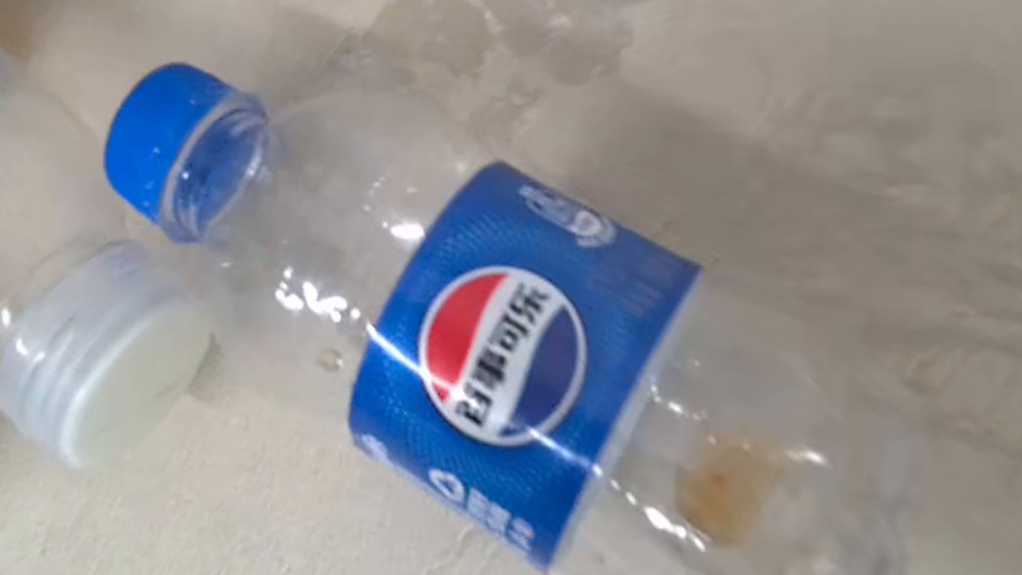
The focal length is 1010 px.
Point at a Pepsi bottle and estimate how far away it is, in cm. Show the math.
Position in the image: (605, 404)
Edge pixels: (415, 479), (601, 214)
Size in pixels = sqrt((601 - 415)^2 + (479 - 214)^2) = 324 px
Physical size: about 5.1 cm
Distance = focal length * physical size / size in pixels = 1010 * 5.1 / 324 = 15.9 cm
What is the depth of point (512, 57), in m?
0.232
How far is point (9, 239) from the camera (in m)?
0.194
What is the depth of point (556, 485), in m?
0.159
